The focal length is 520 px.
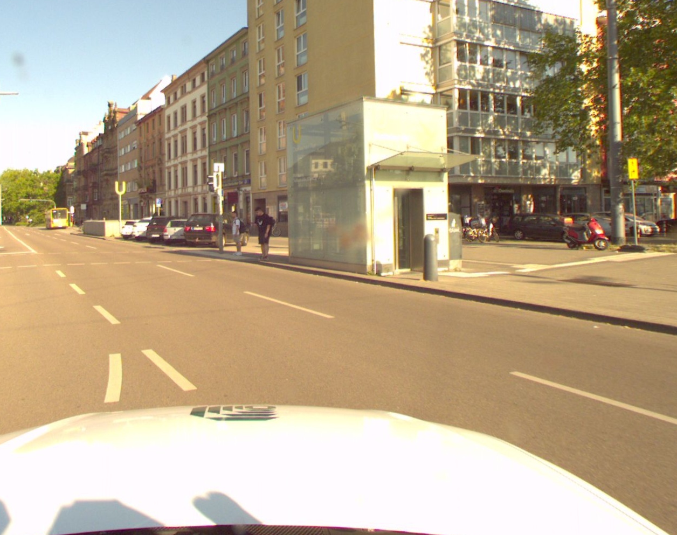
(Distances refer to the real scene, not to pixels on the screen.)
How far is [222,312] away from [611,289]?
24.9 feet

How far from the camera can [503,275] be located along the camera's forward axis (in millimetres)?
13605

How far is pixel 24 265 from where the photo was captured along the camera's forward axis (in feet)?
46.5

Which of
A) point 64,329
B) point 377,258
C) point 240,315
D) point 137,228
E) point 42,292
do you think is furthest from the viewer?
point 137,228

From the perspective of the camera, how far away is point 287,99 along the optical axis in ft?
121

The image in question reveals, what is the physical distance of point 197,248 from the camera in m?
24.0

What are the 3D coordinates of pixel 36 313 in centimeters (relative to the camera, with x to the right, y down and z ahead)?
(-472, 77, 754)

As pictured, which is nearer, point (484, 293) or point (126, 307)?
point (126, 307)

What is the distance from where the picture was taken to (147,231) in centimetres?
3236

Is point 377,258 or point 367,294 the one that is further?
point 377,258

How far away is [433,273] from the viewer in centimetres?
1377

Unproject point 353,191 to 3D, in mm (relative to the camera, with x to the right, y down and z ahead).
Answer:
(273, -1854, 13107)

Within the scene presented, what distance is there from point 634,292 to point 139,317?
8818mm

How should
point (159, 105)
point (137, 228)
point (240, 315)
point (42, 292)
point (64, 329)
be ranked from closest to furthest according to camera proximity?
point (64, 329) < point (240, 315) < point (42, 292) < point (137, 228) < point (159, 105)

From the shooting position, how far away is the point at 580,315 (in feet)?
28.7

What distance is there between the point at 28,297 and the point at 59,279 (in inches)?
97.2

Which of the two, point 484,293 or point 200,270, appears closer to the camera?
point 484,293

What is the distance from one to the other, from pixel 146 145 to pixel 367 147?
62.3 metres

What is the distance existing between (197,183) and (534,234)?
33.2m

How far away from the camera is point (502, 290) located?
1069 centimetres

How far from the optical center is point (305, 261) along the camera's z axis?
15.0 meters

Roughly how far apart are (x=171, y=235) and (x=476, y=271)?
691 inches

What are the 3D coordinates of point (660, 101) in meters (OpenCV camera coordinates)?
(12.30, -6.63, 23.27)
